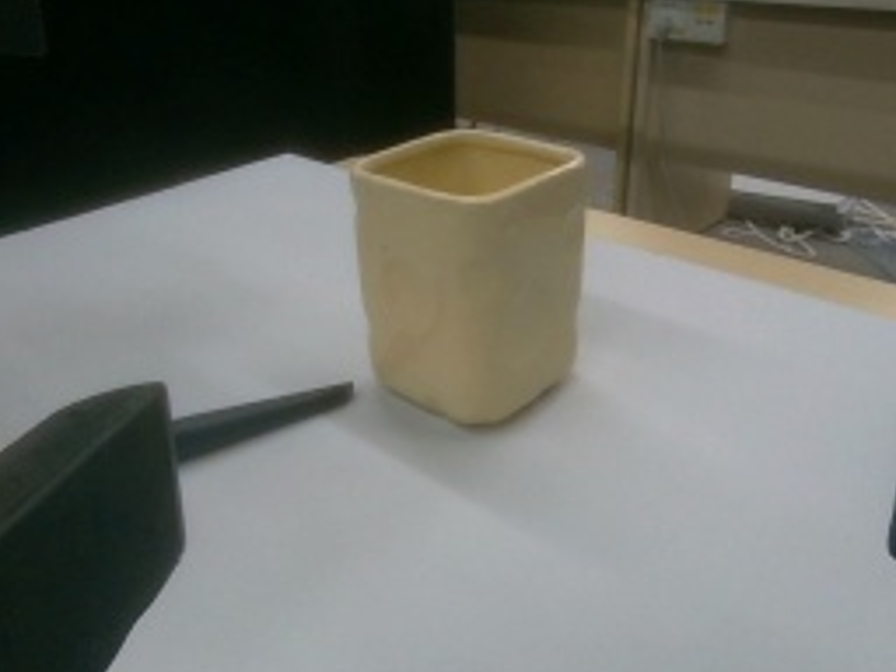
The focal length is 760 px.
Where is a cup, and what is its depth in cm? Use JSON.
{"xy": [491, 365], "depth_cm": 32.1}
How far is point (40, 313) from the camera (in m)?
0.45
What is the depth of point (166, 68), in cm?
93.6
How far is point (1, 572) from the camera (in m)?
0.06
